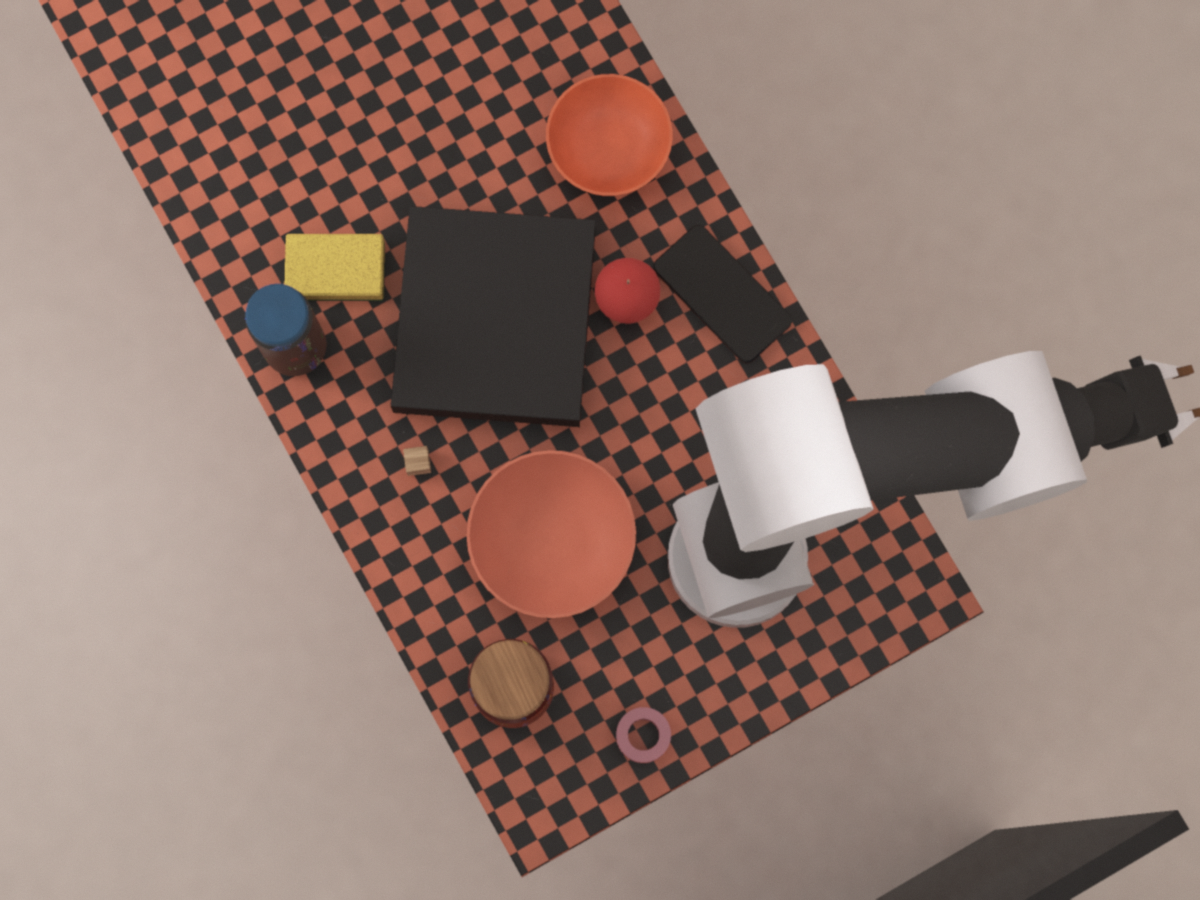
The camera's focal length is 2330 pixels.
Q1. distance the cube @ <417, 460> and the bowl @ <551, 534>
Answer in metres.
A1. Measured in 3D, the distance from the cube @ <417, 460> to the bowl @ <551, 534> is 0.16 metres.

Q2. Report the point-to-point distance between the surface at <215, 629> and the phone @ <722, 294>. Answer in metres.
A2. The straight-line distance between the surface at <215, 629> and the phone @ <722, 294> is 1.02 metres.

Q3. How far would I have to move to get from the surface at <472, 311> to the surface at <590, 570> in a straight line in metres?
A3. The distance separating the surface at <472, 311> and the surface at <590, 570> is roughly 0.29 metres.

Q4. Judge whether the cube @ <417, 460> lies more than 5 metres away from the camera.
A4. no

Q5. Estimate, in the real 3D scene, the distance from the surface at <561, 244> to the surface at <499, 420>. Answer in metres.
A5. The direct distance between the surface at <561, 244> and the surface at <499, 420> works out to 0.19 metres.

